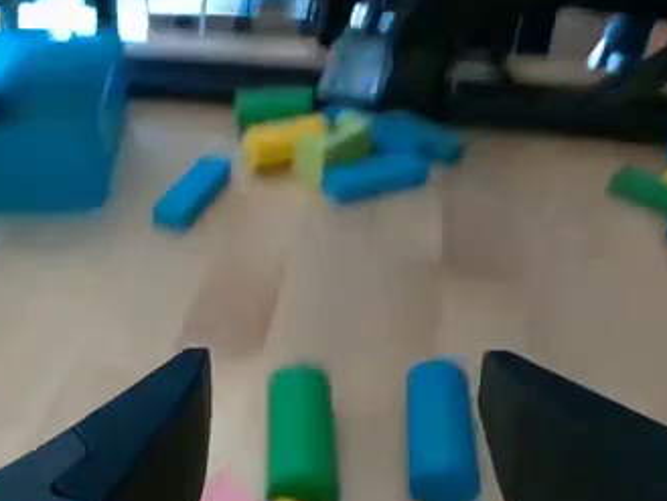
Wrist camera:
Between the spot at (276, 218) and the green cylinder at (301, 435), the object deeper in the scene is the spot at (276, 218).
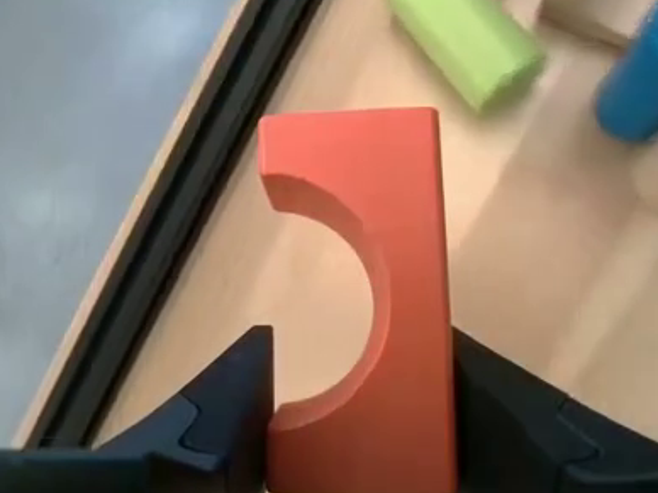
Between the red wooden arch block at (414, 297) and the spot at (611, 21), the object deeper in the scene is the spot at (611, 21).
